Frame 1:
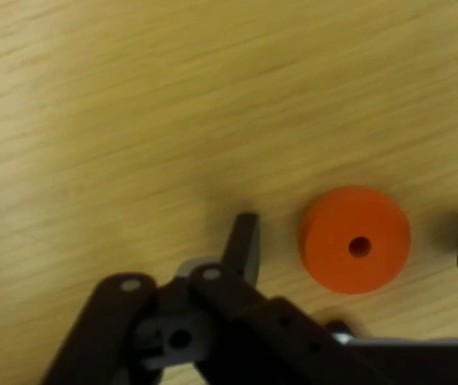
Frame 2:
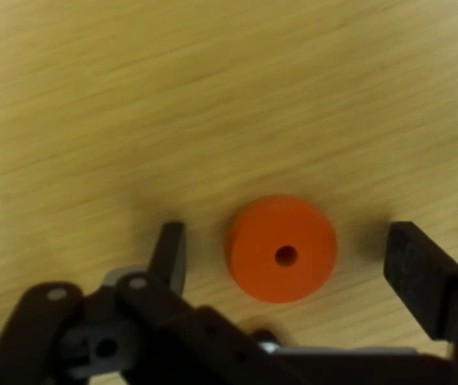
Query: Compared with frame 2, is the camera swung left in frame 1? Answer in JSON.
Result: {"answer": "yes"}
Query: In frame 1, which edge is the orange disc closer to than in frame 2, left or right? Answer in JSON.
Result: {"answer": "right"}
